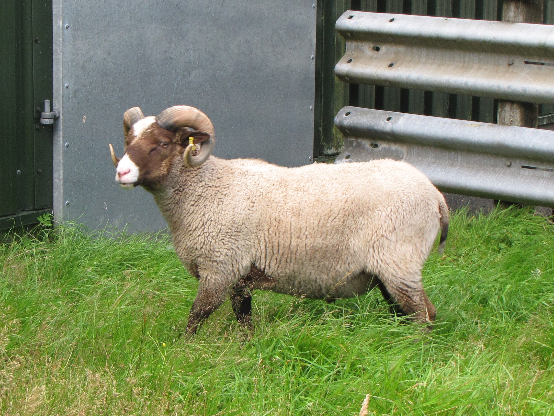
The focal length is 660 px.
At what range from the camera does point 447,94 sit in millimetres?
8164

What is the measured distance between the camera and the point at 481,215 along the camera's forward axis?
5.82m

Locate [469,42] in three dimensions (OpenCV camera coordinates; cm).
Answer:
(165, -142, 564)

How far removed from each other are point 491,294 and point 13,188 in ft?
12.1

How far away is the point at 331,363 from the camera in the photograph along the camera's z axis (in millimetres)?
3455

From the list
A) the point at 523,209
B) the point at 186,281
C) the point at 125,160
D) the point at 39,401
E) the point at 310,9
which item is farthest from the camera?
the point at 310,9

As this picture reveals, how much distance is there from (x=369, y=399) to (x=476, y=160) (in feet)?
10.8

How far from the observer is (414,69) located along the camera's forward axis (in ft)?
19.6

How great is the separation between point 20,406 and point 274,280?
5.83ft

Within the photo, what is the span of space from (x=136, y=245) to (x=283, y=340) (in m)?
2.07

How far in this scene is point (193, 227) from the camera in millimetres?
4074

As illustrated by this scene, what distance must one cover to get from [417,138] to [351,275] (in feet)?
7.50

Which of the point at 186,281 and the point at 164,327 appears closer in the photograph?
the point at 164,327

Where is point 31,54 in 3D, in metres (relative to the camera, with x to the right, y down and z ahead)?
(-1.94, -1.21, 5.17)

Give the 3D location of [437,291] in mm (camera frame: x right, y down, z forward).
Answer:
(1116, 582, 4559)

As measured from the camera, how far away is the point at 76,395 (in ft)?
9.36

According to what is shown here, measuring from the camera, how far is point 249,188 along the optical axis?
414cm

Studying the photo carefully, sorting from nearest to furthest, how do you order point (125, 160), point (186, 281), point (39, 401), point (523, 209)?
point (39, 401), point (125, 160), point (186, 281), point (523, 209)

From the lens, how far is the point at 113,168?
555 centimetres

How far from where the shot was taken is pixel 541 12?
231 inches

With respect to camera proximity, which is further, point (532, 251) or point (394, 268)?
point (532, 251)

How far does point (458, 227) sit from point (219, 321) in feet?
8.82

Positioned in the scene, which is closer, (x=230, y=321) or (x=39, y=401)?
(x=39, y=401)
